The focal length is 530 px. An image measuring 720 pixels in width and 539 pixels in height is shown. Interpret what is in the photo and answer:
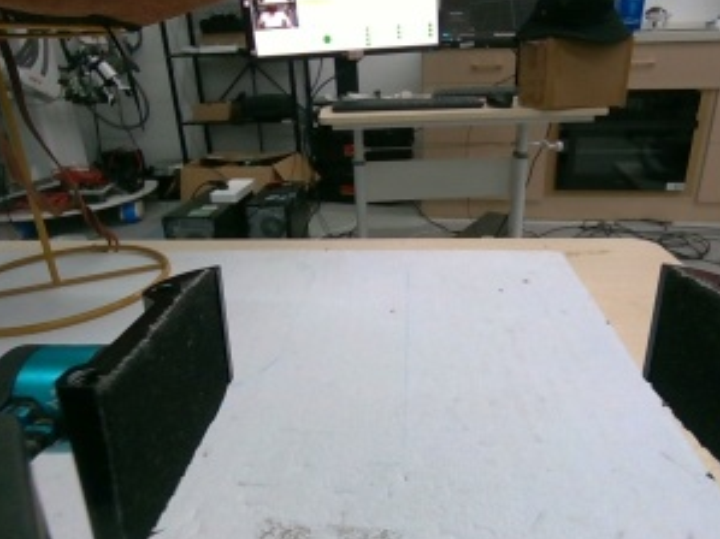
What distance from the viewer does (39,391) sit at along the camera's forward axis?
0.072 meters

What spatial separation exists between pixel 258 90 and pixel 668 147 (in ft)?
7.861

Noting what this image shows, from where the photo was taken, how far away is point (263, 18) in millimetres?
1677

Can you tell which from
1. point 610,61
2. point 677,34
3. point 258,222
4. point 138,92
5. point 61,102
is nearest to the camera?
point 610,61

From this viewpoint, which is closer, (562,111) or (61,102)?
(562,111)

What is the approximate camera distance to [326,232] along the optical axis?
258.6cm

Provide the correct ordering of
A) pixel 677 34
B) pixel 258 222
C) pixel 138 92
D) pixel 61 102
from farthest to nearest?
pixel 138 92
pixel 61 102
pixel 677 34
pixel 258 222

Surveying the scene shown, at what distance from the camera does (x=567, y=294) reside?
35.7cm

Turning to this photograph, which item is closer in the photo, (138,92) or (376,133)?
(376,133)

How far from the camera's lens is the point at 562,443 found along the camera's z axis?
223 mm

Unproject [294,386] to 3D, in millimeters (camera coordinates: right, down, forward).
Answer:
(-34, 61, 275)

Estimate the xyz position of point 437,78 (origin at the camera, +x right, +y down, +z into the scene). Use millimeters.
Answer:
(372, -919, 2504)

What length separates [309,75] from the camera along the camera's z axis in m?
3.252

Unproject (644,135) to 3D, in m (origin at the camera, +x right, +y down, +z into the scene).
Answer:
(1.374, -0.646, 2.467)

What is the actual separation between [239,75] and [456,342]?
3410 millimetres

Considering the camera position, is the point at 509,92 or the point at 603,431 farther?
the point at 509,92

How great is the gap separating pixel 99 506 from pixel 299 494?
15.4cm

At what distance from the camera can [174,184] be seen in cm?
326.9

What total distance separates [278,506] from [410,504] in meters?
0.051

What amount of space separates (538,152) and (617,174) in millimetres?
430

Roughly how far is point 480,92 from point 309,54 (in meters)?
0.573

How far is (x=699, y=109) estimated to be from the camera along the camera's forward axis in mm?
2346

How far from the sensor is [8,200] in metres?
2.896
